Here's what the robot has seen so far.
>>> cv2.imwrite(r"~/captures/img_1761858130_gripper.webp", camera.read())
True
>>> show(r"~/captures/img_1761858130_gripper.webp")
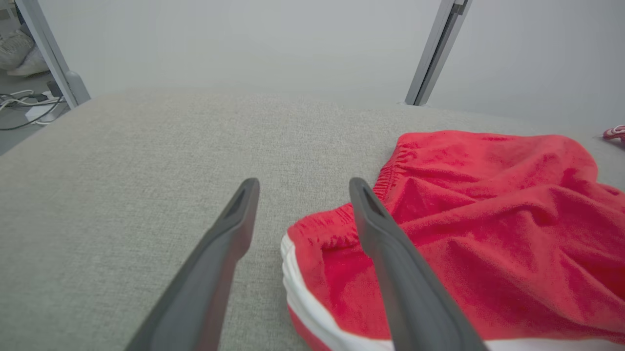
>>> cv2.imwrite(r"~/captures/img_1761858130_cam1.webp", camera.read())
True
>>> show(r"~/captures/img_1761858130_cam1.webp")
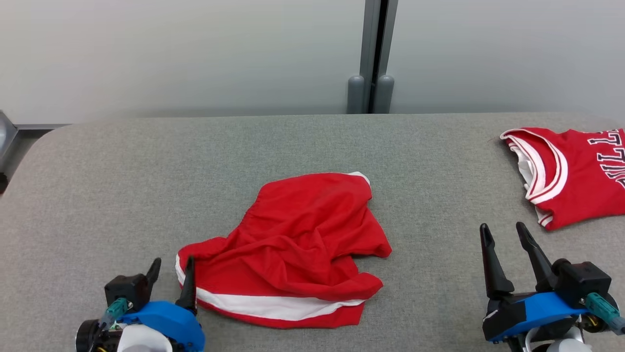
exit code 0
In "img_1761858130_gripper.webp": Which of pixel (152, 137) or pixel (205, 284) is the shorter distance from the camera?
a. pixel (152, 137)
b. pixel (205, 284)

b. pixel (205, 284)

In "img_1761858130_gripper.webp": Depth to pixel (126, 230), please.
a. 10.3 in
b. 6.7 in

b. 6.7 in

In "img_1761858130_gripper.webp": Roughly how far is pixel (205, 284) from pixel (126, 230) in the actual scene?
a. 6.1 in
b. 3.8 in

a. 6.1 in

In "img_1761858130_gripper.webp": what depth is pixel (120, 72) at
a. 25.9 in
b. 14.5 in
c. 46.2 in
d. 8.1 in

a. 25.9 in

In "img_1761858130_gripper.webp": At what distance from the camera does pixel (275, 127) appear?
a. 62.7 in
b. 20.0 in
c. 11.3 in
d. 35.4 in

c. 11.3 in

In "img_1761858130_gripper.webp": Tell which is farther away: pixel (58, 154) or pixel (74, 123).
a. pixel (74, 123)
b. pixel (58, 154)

a. pixel (74, 123)

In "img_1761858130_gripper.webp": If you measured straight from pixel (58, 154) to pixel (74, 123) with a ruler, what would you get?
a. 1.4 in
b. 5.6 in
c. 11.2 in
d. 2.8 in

d. 2.8 in

